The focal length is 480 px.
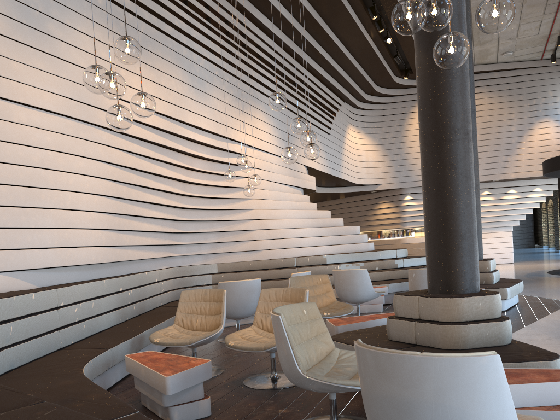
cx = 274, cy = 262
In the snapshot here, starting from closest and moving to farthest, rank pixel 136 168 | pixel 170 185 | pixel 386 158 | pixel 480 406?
1. pixel 480 406
2. pixel 136 168
3. pixel 170 185
4. pixel 386 158

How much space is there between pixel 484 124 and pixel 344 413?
14.1m

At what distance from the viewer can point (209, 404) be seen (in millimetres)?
3343

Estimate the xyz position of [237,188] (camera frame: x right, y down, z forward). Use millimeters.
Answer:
(-630, -1244, 8131)

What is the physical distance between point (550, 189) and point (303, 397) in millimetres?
15342

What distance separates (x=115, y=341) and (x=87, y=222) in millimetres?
1285

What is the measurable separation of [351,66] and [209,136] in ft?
22.3

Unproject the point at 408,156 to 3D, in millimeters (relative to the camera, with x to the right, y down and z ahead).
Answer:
(4244, -3362, 15289)

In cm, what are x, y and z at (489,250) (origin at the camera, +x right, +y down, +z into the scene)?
(730, -39, 1640)

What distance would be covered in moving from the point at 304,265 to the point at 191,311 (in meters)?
4.20

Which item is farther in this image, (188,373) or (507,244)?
(507,244)

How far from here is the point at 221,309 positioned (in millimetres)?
4502

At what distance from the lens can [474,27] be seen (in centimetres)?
1180

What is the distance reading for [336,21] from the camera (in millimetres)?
10168

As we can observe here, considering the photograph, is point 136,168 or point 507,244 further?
point 507,244

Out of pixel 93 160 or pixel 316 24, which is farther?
pixel 316 24

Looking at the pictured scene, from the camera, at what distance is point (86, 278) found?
5.06m

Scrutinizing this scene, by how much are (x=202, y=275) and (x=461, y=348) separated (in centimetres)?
543

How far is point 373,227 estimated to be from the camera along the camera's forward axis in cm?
1709

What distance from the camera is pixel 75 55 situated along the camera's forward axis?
476cm

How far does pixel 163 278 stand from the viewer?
7192 millimetres

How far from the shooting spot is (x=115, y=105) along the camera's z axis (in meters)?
3.04

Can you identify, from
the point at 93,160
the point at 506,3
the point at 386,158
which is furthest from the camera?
the point at 386,158
